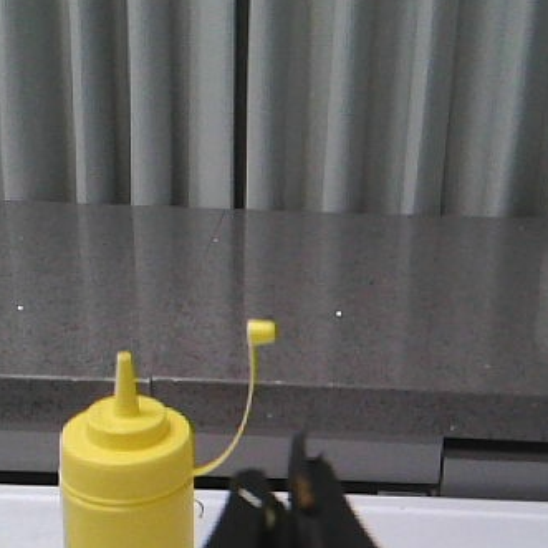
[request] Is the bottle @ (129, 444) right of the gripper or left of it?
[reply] My answer: left.
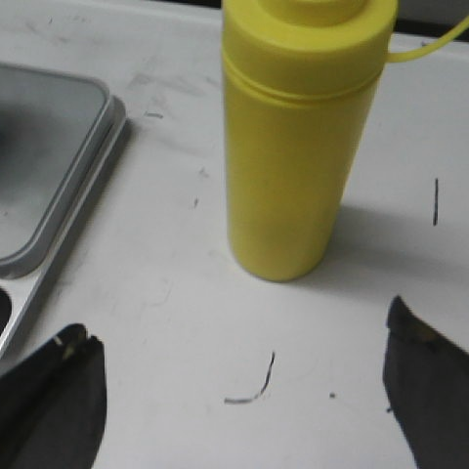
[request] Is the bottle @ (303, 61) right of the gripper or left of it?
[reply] My answer: right.
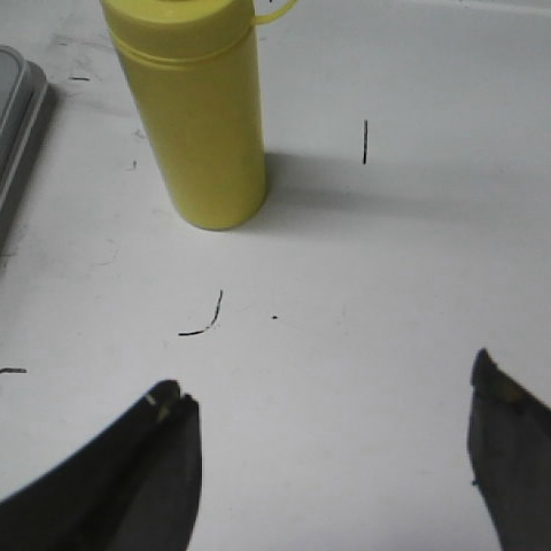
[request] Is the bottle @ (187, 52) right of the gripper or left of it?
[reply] My answer: left.
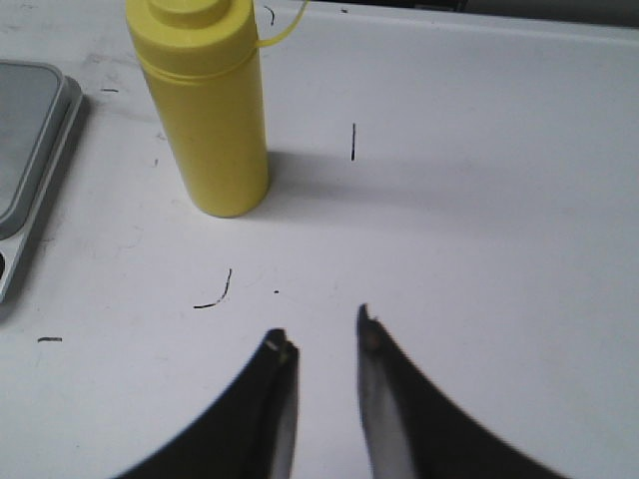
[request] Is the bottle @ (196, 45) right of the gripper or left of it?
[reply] My answer: left.
